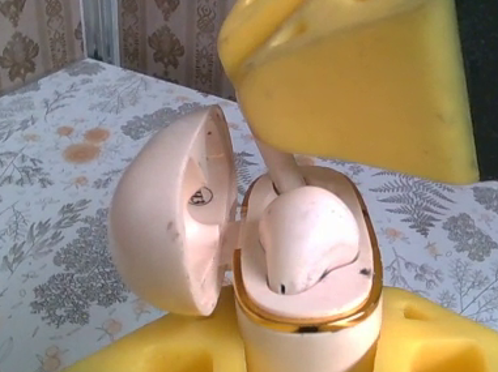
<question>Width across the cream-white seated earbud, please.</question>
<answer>1.4 cm</answer>
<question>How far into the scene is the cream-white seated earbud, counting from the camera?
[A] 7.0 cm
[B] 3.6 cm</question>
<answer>A</answer>
